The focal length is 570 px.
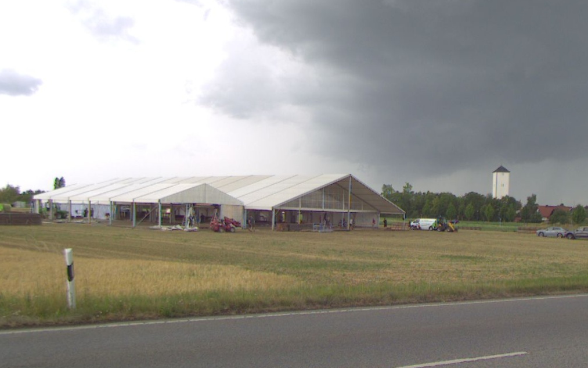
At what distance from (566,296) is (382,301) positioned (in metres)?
4.35

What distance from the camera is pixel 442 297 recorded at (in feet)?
36.7

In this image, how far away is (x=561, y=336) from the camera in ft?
24.2

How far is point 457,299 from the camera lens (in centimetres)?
1113

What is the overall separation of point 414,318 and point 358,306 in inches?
56.5

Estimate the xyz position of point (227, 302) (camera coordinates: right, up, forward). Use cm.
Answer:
(-113, -194, 976)

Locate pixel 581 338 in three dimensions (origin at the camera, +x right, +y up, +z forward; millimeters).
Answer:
(3884, -1994, 7294)

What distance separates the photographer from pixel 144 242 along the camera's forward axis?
36.7 m

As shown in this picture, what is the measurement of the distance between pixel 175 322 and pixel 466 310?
4.83m

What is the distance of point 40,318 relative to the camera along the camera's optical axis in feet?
27.5

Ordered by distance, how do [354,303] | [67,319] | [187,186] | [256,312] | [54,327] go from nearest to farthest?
[54,327], [67,319], [256,312], [354,303], [187,186]

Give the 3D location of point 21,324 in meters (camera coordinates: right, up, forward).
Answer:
(-3.68, -1.85, 8.02)

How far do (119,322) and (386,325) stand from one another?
149 inches

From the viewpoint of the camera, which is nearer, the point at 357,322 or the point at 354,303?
the point at 357,322

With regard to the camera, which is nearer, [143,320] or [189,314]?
[143,320]

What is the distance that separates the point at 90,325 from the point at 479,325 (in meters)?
5.56

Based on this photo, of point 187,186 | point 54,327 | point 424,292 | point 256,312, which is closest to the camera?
point 54,327

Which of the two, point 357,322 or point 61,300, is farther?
point 61,300

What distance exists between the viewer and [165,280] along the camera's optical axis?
1414 cm

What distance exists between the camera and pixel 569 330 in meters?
7.77

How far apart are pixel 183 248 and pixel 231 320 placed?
25.2 meters

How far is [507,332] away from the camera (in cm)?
779

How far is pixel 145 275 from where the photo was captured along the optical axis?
49.2 ft
